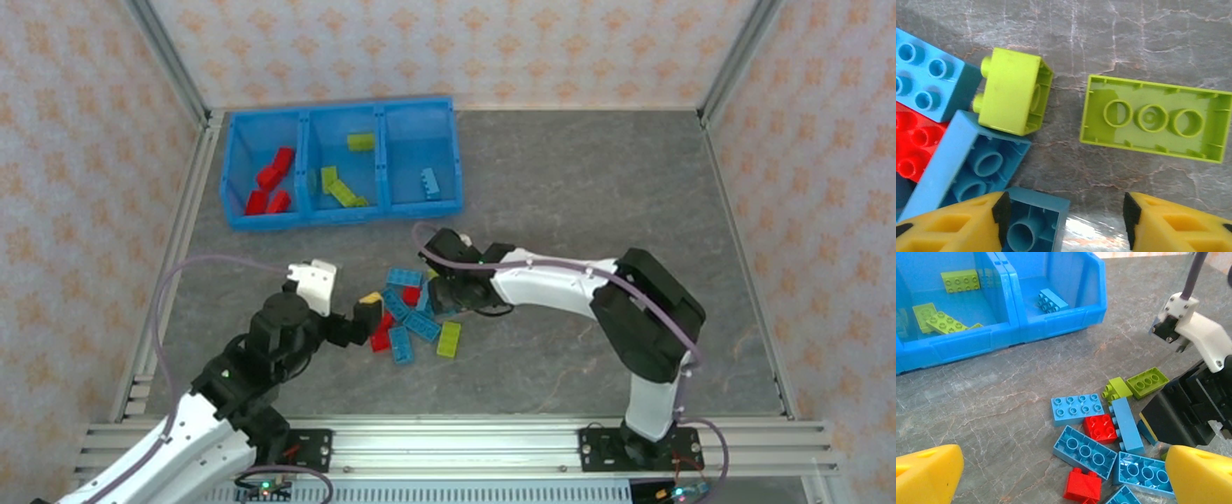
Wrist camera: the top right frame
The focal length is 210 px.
Query: Tell me if the tool tip is pointed at the small green brick at (1011, 92) with no more than 0.02m of miss.
Result: Nope.
Query: Say how far the tool tip is from the long upturned green brick at (1156, 118).
Result: 0.057m.
Query: To center the gripper's aim on the small blue brick at (1031, 220), which vertical direction in the camera picture?
Result: Down.
Query: Please report the left/right offset of the small blue brick at (1031, 220) from the gripper.
Result: Left 0.017m.
Query: How far ahead of your fingertips is the small green brick at (1011, 92), counting only the way the gripper faces?
Result: 0.008m.
